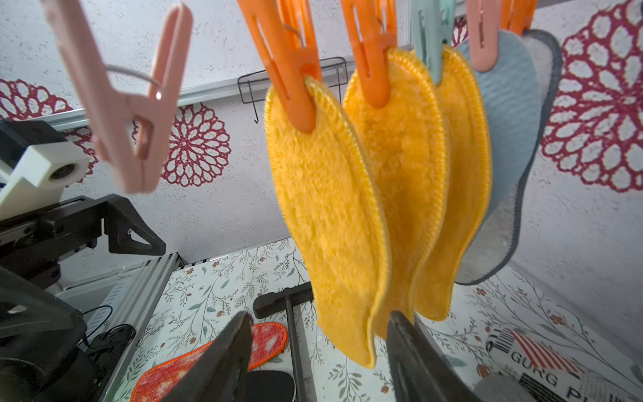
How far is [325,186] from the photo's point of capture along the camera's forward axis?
0.368ft

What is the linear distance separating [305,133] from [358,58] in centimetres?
4.1

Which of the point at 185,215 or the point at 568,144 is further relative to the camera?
the point at 185,215

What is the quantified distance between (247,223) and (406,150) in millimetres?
610

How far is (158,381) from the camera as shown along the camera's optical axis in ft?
1.153

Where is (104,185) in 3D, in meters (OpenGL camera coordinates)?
(-0.516, 0.026, -0.539)

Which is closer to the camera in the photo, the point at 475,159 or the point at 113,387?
the point at 475,159

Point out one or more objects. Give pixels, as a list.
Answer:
- pale grey-blue insole [511,125]
- pink peg [129,104]

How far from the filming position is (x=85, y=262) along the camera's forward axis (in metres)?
0.599

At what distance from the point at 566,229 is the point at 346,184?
0.476 metres

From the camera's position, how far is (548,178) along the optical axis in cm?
37.6

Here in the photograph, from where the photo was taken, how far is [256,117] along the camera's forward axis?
55.1 centimetres

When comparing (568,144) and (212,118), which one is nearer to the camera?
(568,144)

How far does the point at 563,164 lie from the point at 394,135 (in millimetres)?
409

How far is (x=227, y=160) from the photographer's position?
0.579 m

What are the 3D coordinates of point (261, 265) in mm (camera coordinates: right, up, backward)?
(-140, -154, -542)

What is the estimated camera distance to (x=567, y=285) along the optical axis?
15.07 inches

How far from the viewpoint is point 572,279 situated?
0.376 metres
